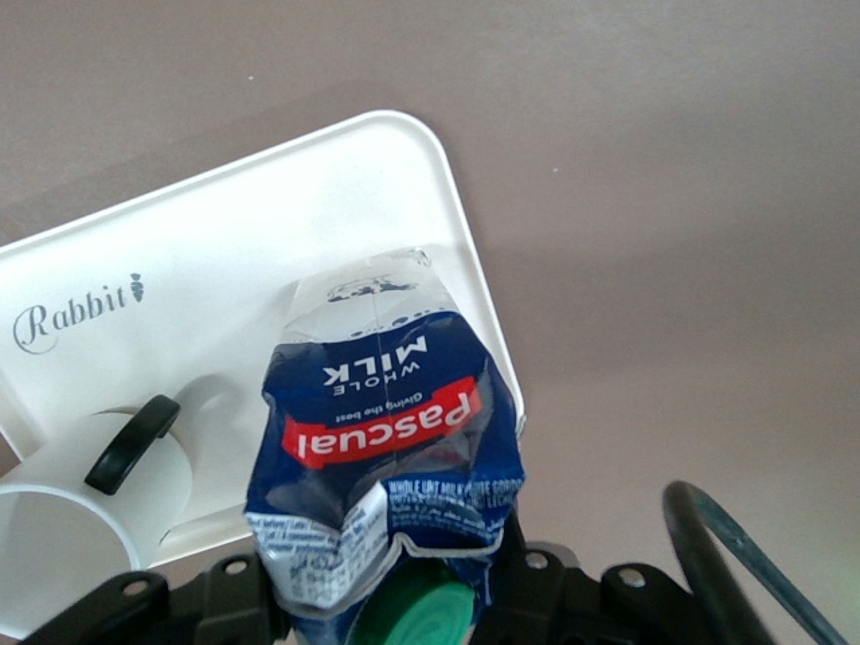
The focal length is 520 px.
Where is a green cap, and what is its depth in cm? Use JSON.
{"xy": [419, 605], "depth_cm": 10.5}
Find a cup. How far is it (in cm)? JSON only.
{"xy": [90, 504], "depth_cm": 23.6}
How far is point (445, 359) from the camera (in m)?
0.13
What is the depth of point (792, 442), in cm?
36.0
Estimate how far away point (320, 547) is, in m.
0.10
